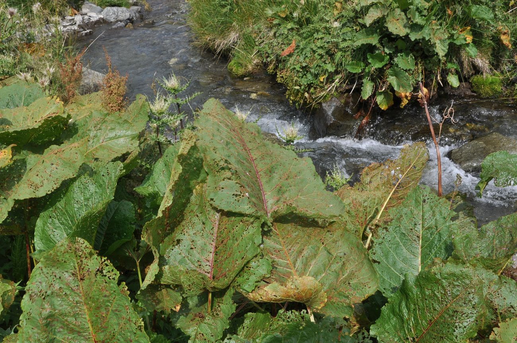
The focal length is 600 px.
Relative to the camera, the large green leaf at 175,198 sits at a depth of 1.61 metres.
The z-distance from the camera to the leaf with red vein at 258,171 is 1.69 metres.
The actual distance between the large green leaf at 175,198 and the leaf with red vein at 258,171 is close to 0.25 metres.
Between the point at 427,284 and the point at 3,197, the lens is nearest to the point at 427,284.
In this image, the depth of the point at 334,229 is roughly 1.63 metres.
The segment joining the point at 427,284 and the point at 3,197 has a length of 1.20 metres.
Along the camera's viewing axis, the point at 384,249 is 1.67 metres out.
